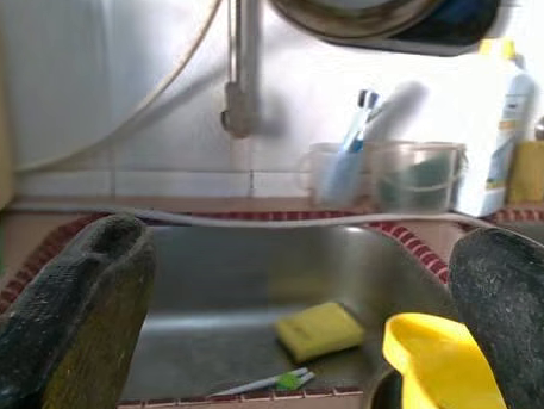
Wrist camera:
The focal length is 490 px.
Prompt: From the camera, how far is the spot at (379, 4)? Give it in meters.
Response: ~0.556 metres

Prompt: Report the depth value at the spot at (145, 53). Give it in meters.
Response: ~0.607 metres

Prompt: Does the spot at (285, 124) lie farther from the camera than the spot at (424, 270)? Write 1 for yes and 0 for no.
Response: 1

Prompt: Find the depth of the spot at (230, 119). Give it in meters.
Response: ~0.580 metres

